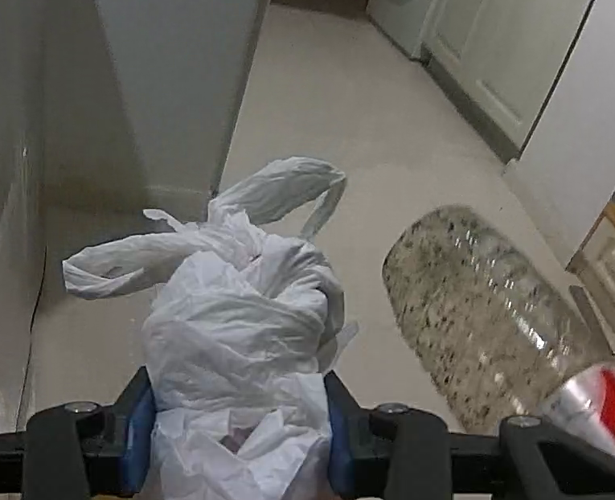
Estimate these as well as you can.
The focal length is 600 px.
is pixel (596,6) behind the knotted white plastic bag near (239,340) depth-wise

Yes.

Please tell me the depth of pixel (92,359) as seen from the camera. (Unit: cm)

Maybe 98.9 cm.

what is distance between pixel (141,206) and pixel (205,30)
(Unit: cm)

It's about 43.8 cm.

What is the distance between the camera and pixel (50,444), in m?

Depth: 0.085 m.

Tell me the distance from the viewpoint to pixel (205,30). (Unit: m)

I'd estimate 1.082 m.

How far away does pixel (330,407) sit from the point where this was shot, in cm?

12.5 cm or so.

